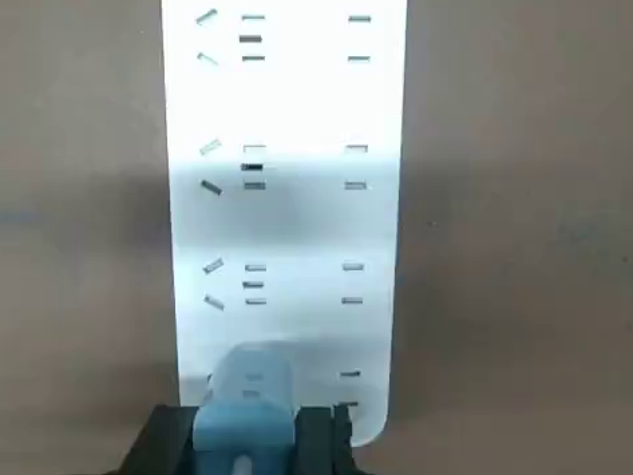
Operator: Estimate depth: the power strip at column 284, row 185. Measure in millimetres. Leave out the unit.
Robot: 182
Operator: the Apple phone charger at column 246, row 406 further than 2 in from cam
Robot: Yes.
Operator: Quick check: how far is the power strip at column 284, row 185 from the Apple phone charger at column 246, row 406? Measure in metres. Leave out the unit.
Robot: 0.083
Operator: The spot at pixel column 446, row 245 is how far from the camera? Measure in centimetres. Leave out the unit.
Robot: 21.0
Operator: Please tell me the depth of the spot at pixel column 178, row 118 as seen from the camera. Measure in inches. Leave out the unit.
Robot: 6.9
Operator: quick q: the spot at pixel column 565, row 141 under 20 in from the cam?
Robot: Yes.
